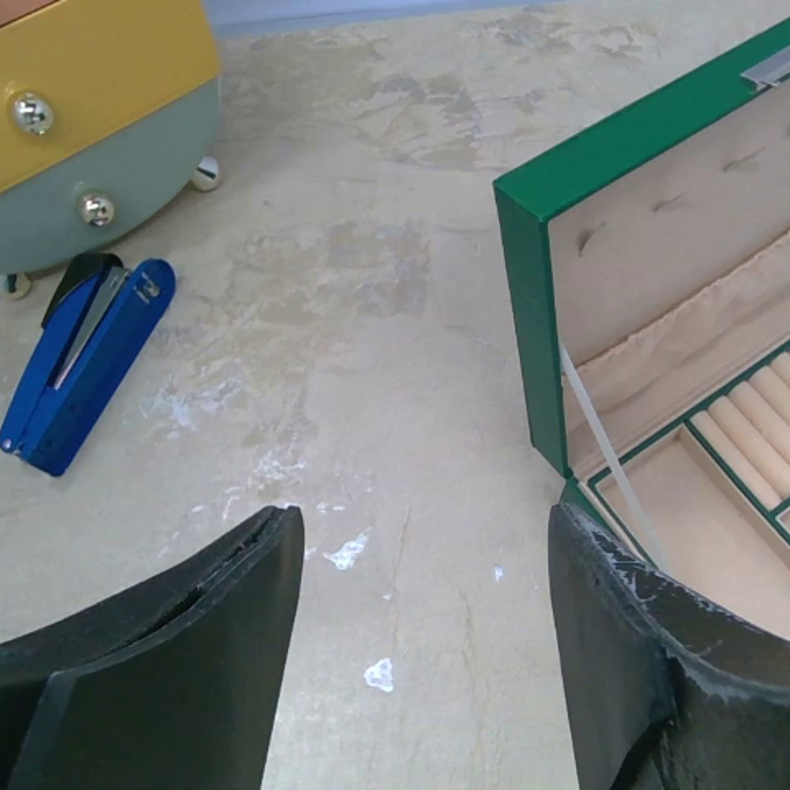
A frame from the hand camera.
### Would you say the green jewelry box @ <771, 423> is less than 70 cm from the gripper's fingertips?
yep

